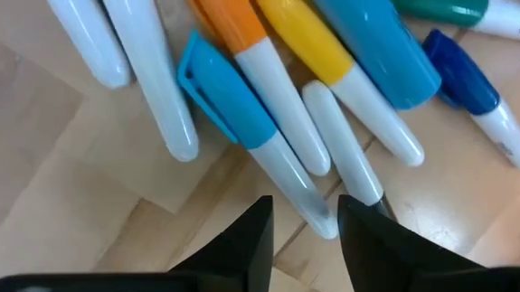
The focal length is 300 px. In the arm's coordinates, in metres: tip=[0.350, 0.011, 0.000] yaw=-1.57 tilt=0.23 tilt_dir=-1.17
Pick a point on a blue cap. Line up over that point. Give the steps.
Blue cap: pixel (209, 78)
Spot straight below the gripper: (310, 209)
Gap right in the picture ≈ -0.034 m
Gap up in the picture ≈ 0.047 m
Picture right, in the arm's axes = (cos(yaw), sin(yaw)) = (cos(-1.57), sin(-1.57)) = (0.001, -1.000)
Picture up, in the arm's axes = (-sin(yaw), cos(yaw)) = (1.000, 0.001)
Move = gap right × picture right + gap up × picture up = -0.034 × (0.001, -1.000) + 0.047 × (1.000, 0.001) = (0.047, 0.034) m
Goal = tip + move = (0.350, 0.011) + (0.047, 0.034) = (0.397, 0.045) m
Distance to move = √(0.047² + 0.034²) = 0.058 m
Already lined up (within 0.02 m)? 0.058 ≥ 0.02, so no
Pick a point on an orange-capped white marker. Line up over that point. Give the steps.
Orange-capped white marker: pixel (307, 36)
Spot straight below the gripper: (310, 209)
Gap right in the picture ≈ -0.004 m
Gap up in the picture ≈ 0.060 m
Picture right, in the arm's axes = (cos(yaw), sin(yaw)) = (cos(-1.57), sin(-1.57)) = (0.001, -1.000)
Picture up, in the arm's axes = (-sin(yaw), cos(yaw)) = (1.000, 0.001)
Move = gap right × picture right + gap up × picture up = -0.004 × (0.001, -1.000) + 0.060 × (1.000, 0.001) = (0.060, 0.004) m
Goal = tip + move = (0.350, 0.011) + (0.060, 0.004) = (0.410, 0.015) m
Distance to move = √(0.060² + 0.004²) = 0.060 m
Already lined up (within 0.02 m)? 0.060 ≥ 0.02, so no
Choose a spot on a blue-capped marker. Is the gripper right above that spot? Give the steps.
Blue-capped marker: pixel (468, 91)
Spot straight below the gripper: (310, 209)
Gap right in the picture ≈ 0.060 m
Gap up in the picture ≈ 0.043 m
Picture right, in the arm's axes = (cos(yaw), sin(yaw)) = (cos(-1.57), sin(-1.57)) = (0.001, -1.000)
Picture up, in the arm's axes = (-sin(yaw), cos(yaw)) = (1.000, 0.001)
Move = gap right × picture right + gap up × picture up = 0.060 × (0.001, -1.000) + 0.043 × (1.000, 0.001) = (0.043, -0.060) m
Goal = tip + move = (0.350, 0.011) + (0.043, -0.060) = (0.393, -0.049) m
Distance to move = √(0.043² + (-0.060)²) = 0.074 m
Lined up (within 0.02 m)? 0.074 ≥ 0.02, so no
